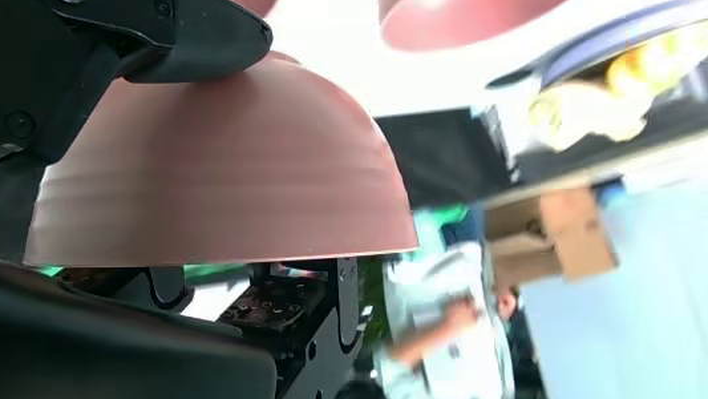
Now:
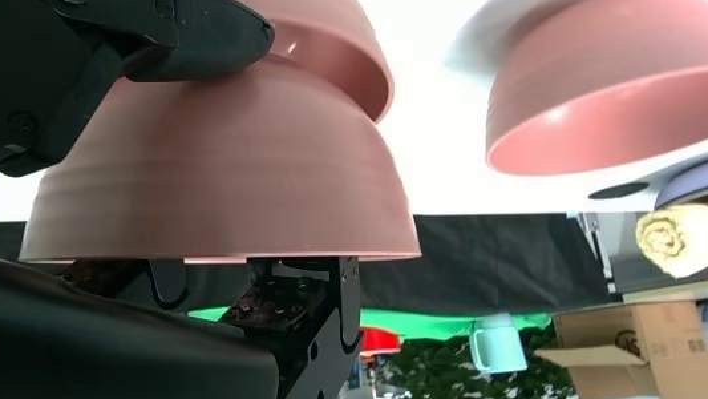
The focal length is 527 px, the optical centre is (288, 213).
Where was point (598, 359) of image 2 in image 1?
[512, 248]
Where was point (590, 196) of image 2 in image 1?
[487, 86]
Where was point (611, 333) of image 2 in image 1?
[522, 223]
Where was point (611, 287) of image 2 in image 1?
[513, 177]
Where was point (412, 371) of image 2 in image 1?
hidden
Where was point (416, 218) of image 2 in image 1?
hidden
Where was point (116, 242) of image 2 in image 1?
moved
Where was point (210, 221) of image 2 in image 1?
moved
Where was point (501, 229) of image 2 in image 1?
[414, 131]
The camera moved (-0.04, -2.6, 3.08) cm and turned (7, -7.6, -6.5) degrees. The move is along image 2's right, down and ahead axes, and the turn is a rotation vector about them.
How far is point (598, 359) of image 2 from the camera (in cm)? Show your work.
Match in image 1: (512, 248)
Lens distortion: small
Corrected for the turn = (512, 248) rotated by (-7, 7.6, 6.5) degrees = (596, 350)
Disparity in y = 350 - 359 = -9 px, too small to triangulate
Depth by eye ~ 163.1 cm
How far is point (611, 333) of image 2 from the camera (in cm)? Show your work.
Match in image 1: (522, 223)
Lens distortion: small
Corrected for the turn = (522, 223) rotated by (-7, 7.6, 6.5) degrees = (609, 324)
Disparity in y = 324 - 333 = -9 px, too small to triangulate
Depth by eye ~ 163.1 cm
